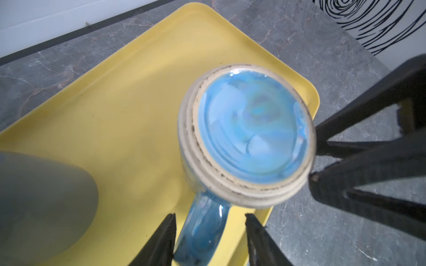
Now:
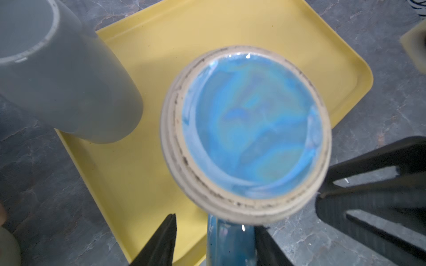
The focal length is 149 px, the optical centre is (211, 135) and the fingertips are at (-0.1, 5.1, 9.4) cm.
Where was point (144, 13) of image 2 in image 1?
[84, 79]
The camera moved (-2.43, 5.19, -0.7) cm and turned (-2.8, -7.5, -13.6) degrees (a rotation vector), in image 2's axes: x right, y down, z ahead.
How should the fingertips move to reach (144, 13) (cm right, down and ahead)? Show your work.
Match in image 1: (84, 79)
Lens distortion: small, but non-square pixels can throw off triangulation
Estimated depth ≈ 20.2 cm
Right of the camera ≈ -9.1 cm
Down from the camera ≈ -15.6 cm
Offset = (right, down, depth) - fingertips = (-9.1, -15.6, 20.2) - (-0.1, 5.1, 9.4) = (-9.0, -20.7, 10.8) cm
Between the fingers? no
